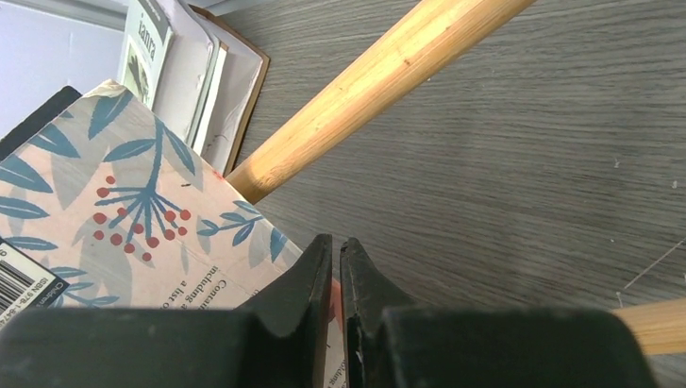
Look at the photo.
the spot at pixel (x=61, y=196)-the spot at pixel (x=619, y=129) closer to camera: spot at pixel (x=61, y=196)
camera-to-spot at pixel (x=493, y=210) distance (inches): 8.2
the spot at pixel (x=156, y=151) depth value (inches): 4.6
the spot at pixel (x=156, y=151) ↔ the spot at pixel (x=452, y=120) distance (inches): 6.3
